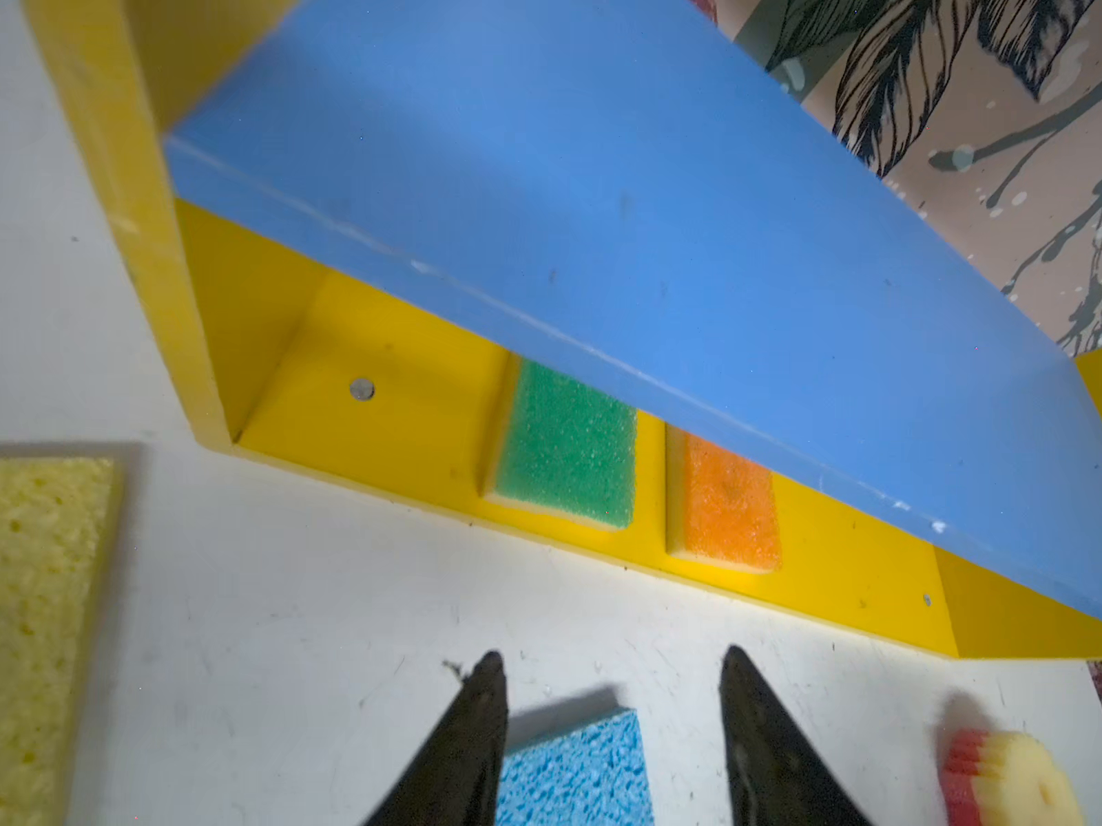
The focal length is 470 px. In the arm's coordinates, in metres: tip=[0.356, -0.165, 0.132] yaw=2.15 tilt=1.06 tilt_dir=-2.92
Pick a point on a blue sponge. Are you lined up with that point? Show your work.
Blue sponge: at (575, 773)
Spot straight below the gripper: (438, 672)
Error right in the image ≈ 0.054 m
Error up in the image ≈ -0.032 m
Image right, in the arm's axes = (cos(yaw), sin(yaw)) = (cos(2.15), sin(2.15)) = (-0.547, 0.837)
Image up, in the arm's axes = (-sin(yaw), cos(yaw)) = (-0.837, -0.547)
Move = error right × image right + error up × image up = 0.054 × (-0.547, 0.837) + (-0.032) × (-0.837, -0.547) = (-0.003, 0.063) m
Target = tip + move = (0.356, -0.165) + (-0.003, 0.063) = (0.353, -0.102) m
Distance to move = √((-0.003)² + 0.063²) = 0.063 m
Lined up (within 0.02 m)? 0.063 ≥ 0.02, so no
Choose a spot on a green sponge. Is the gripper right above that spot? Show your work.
Green sponge: at (565, 446)
Spot straight below the gripper: (438, 672)
Error right in the image ≈ 0.034 m
Error up in the image ≈ 0.089 m
Image right, in the arm's axes = (cos(yaw), sin(yaw)) = (cos(2.15), sin(2.15)) = (-0.547, 0.837)
Image up, in the arm's axes = (-sin(yaw), cos(yaw)) = (-0.837, -0.547)
Move = error right × image right + error up × image up = 0.034 × (-0.547, 0.837) + 0.089 × (-0.837, -0.547) = (-0.093, -0.020) m
Target = tip + move = (0.356, -0.165) + (-0.093, -0.020) = (0.263, -0.185) m
Distance to move = √((-0.093)² + (-0.020)²) = 0.095 m
Lined up (within 0.02 m)? 0.095 ≥ 0.02, so no
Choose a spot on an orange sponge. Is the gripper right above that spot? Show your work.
Orange sponge: at (722, 504)
Spot straight below the gripper: (438, 672)
Error right in the image ≈ 0.133 m
Error up in the image ≈ 0.077 m
Image right, in the arm's axes = (cos(yaw), sin(yaw)) = (cos(2.15), sin(2.15)) = (-0.547, 0.837)
Image up, in the arm's axes = (-sin(yaw), cos(yaw)) = (-0.837, -0.547)
Move = error right × image right + error up × image up = 0.133 × (-0.547, 0.837) + 0.077 × (-0.837, -0.547) = (-0.137, 0.069) m
Target = tip + move = (0.356, -0.165) + (-0.137, 0.069) = (0.219, -0.096) m
Distance to move = √((-0.137)² + 0.069²) = 0.153 m
Lined up (within 0.02 m)? 0.153 ≥ 0.02, so no
